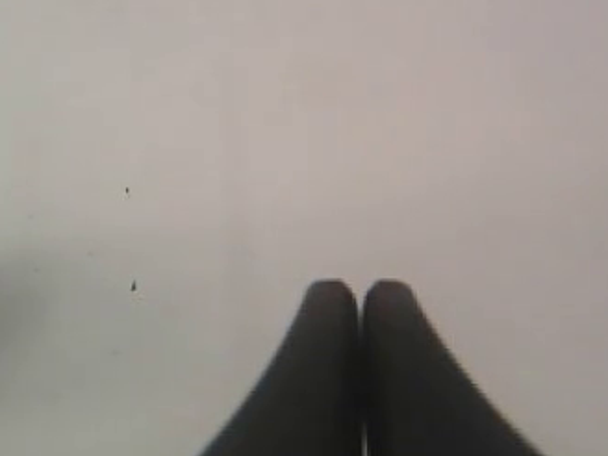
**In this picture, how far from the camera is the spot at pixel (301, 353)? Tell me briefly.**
The distance between the lens and the spot at pixel (301, 353) is 0.098 m.

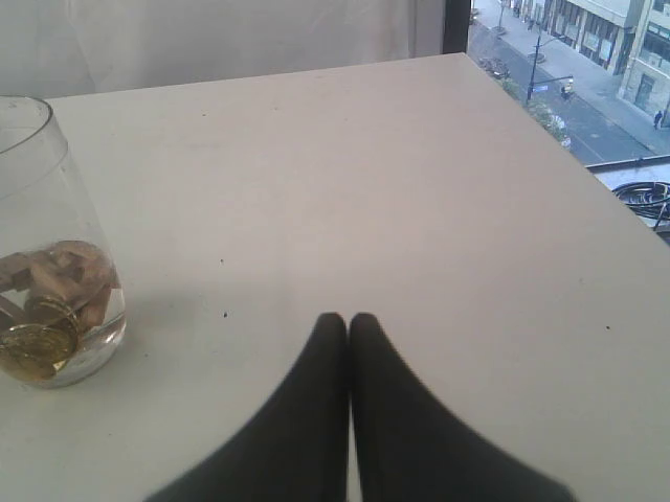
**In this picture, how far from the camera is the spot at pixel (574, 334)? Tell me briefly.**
The distance between the lens and the spot at pixel (574, 334) is 0.326 m.

